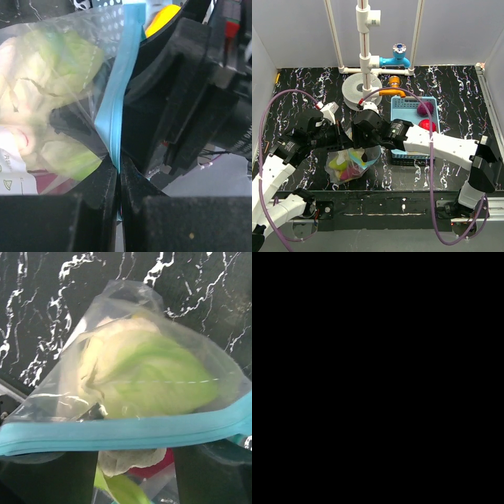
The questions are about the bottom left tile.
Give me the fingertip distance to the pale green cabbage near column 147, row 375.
5 cm

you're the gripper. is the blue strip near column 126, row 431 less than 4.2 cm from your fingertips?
no

